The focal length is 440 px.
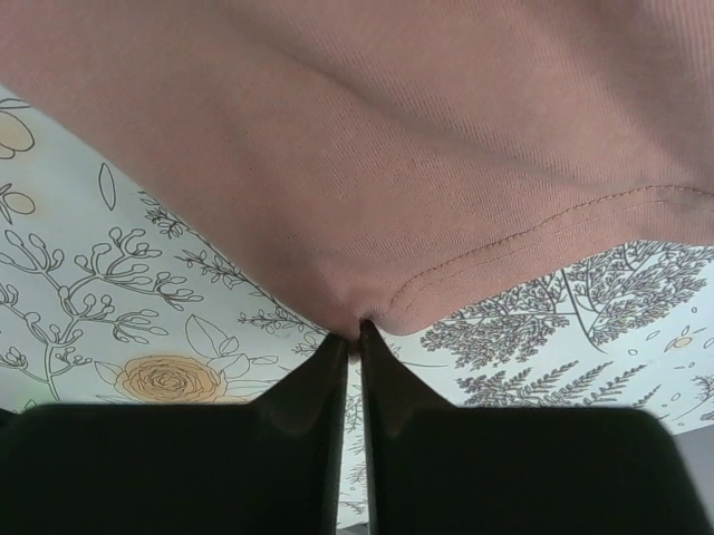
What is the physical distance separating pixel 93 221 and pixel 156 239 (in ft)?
0.05

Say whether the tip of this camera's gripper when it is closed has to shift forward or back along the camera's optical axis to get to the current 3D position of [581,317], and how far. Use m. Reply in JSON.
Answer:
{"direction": "forward", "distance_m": 0.020}

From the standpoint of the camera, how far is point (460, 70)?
0.294ft

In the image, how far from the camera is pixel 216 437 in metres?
0.04

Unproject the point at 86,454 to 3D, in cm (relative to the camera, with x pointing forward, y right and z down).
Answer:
(3.2, -2.0, 1.3)

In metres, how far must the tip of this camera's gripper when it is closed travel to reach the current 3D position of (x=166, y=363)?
0.07

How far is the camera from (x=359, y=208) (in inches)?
4.54

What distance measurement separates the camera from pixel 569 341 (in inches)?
7.10

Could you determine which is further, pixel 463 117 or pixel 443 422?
pixel 463 117

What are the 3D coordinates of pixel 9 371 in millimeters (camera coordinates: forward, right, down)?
(157, -126, 36)

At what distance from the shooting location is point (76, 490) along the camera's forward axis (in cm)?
3.0

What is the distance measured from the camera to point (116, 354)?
0.16m

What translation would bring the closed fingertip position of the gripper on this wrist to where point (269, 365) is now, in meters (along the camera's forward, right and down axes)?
(0.021, -0.033, 0.017)

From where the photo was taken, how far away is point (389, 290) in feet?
0.45

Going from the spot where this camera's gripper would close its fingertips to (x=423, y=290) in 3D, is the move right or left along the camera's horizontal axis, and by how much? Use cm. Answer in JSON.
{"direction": "right", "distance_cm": 2.2}

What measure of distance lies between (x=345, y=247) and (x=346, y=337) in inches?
1.38

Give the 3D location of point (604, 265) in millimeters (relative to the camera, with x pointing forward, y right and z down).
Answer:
(148, 84, -2)

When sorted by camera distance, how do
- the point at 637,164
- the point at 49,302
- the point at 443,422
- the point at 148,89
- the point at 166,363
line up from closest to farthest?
1. the point at 443,422
2. the point at 148,89
3. the point at 637,164
4. the point at 49,302
5. the point at 166,363

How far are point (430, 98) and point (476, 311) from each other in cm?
8.9

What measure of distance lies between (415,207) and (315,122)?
3.5 centimetres

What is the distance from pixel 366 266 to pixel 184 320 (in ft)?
0.22

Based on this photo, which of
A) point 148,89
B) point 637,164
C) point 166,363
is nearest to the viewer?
point 148,89

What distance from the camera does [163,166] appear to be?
101mm

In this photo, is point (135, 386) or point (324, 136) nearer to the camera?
point (324, 136)

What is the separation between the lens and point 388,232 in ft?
0.40

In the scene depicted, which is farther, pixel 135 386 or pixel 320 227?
pixel 135 386
